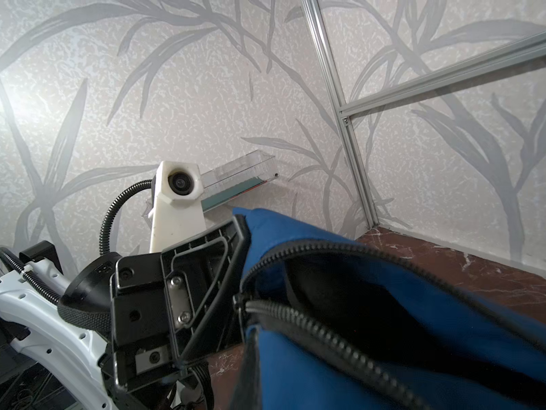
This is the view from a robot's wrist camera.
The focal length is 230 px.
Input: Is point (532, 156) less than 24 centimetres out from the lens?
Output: No
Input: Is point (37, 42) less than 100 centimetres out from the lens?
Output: Yes
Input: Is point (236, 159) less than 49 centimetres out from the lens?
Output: No
